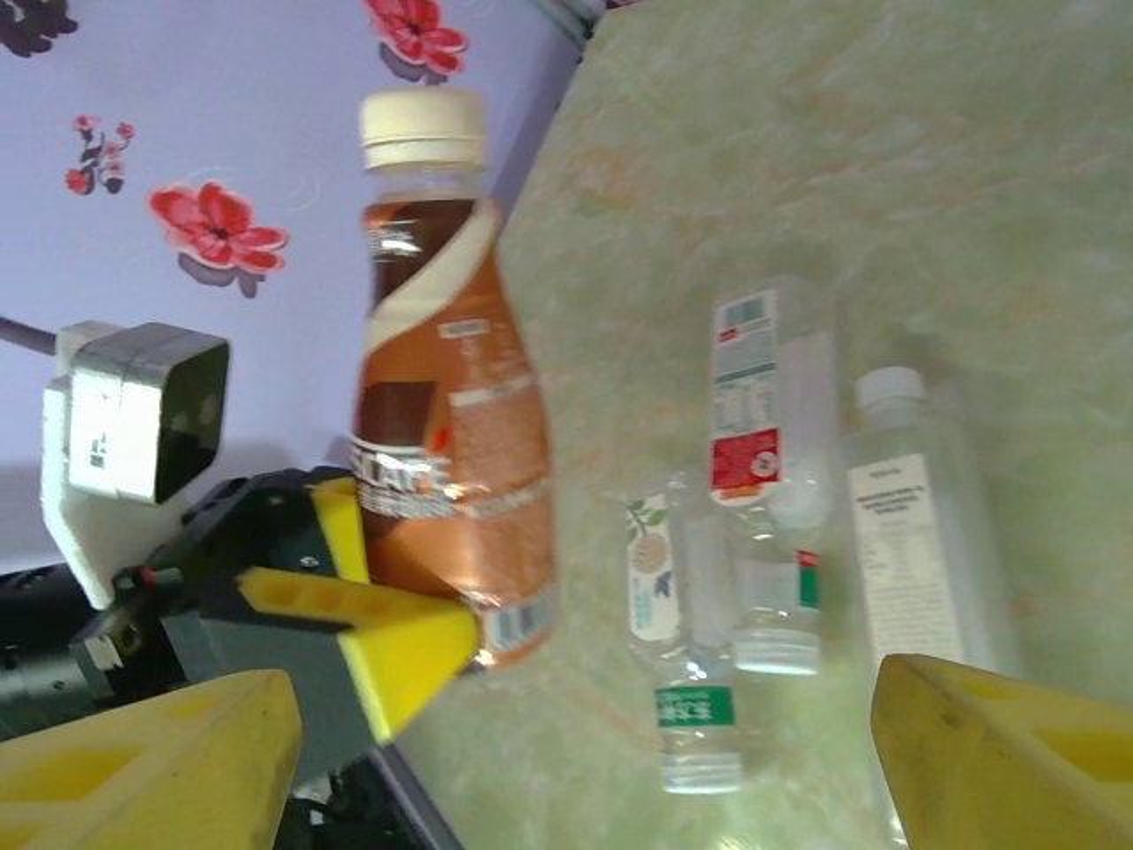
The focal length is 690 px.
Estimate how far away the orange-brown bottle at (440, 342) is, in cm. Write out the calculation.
Real size ≈ 13.5 cm
Opposite edges: (420, 90), (462, 596)
Apparent size = √((462 - 420)² + (596 - 90)²) = 508 px
Depth = focal length · real size / apparent size = 690 · 13.5 / 508 = 18.3 cm
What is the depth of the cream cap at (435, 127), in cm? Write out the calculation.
Real size ≈ 3.1 cm
Opposite edges: (362, 127), (484, 127)
Apparent size = 484 - 362 = 122 px
Depth = focal length · real size / apparent size = 690 · 3.1 / 122 = 17.5 cm
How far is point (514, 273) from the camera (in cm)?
66.4
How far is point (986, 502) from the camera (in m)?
0.315
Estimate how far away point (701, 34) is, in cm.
57.9
